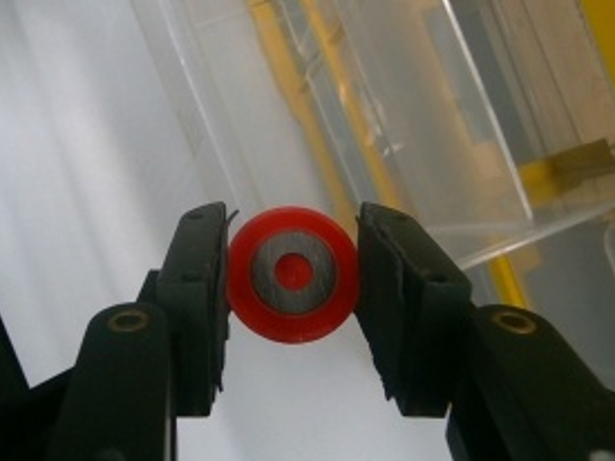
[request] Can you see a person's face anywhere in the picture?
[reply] No, there's no face.
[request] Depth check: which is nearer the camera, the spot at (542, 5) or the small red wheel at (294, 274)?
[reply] The small red wheel at (294, 274) is closest.
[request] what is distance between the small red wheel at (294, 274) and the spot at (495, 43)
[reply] Best guess: 206 millimetres.
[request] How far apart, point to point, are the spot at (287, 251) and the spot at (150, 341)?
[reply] Just about 34 millimetres.
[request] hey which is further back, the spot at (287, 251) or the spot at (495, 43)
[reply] The spot at (495, 43) is further.
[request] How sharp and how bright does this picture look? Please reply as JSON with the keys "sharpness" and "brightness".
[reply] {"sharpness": "somewhat soft", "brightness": "moderate"}
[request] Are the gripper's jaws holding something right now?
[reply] Yes, a round object.
